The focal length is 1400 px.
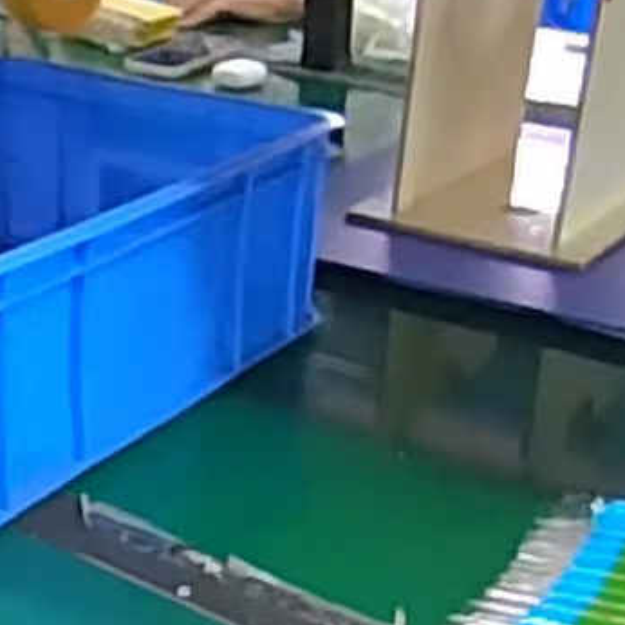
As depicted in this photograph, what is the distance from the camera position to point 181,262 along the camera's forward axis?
813 mm

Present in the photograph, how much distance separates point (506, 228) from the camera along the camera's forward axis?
1.305 m

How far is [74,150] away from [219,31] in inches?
33.81

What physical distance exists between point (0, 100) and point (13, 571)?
474 millimetres

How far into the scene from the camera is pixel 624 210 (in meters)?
1.220

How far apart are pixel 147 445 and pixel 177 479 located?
0.040 metres

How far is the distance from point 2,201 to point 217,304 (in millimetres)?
281

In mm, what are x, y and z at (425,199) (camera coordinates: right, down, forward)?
(96, -96, 1254)

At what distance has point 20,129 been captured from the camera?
1053 mm

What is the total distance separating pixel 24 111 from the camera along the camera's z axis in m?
1.050

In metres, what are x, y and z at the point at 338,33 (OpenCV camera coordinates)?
(0.026, -0.318, 1.679)

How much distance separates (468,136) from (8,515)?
70.0 cm

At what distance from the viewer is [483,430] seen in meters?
1.389

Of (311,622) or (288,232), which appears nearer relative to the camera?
(311,622)

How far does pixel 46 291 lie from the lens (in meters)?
0.692

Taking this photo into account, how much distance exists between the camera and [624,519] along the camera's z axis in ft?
2.274

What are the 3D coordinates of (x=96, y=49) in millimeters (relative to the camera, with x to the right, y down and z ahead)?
(-271, -327, 1776)

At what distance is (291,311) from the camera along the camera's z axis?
94.9 cm

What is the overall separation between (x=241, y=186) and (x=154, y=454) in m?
0.171
